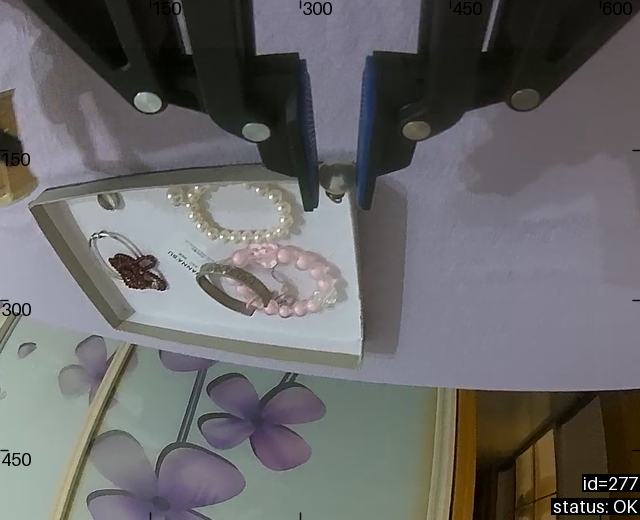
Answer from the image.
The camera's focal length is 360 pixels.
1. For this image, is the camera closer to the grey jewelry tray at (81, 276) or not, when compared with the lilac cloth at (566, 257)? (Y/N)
N
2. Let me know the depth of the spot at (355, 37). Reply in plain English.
I'd say 146 millimeters.
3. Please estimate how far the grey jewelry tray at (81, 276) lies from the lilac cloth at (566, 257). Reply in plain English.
Best guess: 444 millimeters.
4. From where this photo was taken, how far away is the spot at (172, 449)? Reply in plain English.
The spot at (172, 449) sits about 647 millimeters away.
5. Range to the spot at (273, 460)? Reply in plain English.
About 619 millimeters from the camera.
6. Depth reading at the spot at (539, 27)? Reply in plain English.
Roughly 47 millimeters from the viewpoint.
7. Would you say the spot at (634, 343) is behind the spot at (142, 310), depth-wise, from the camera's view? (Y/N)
N
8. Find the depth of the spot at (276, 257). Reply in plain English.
Close to 257 millimeters.
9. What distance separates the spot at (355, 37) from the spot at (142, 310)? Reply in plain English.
That's roughly 359 millimeters.
